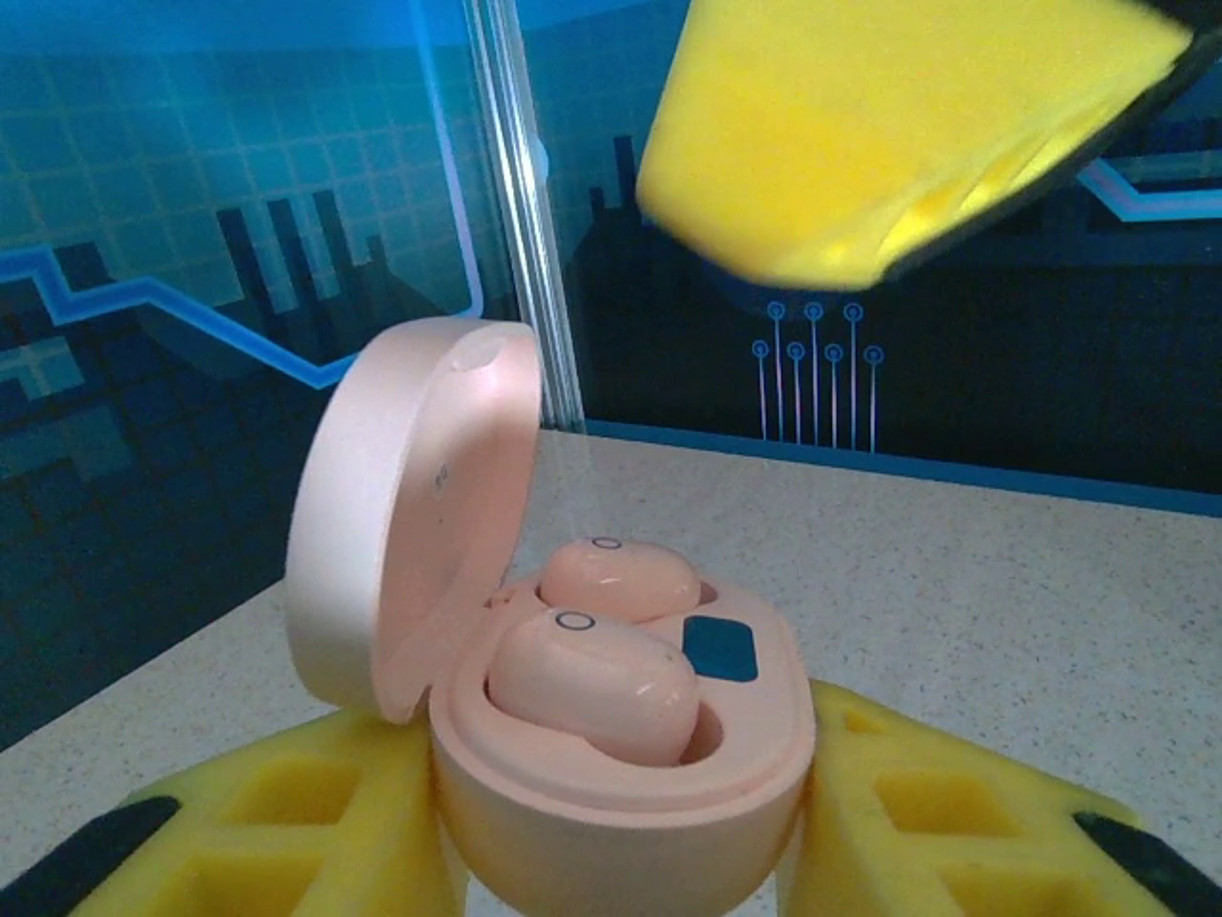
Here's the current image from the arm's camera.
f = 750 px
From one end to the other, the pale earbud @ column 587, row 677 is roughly 20 mm.
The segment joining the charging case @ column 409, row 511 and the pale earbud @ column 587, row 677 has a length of 24 mm.
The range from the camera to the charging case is 75 mm.
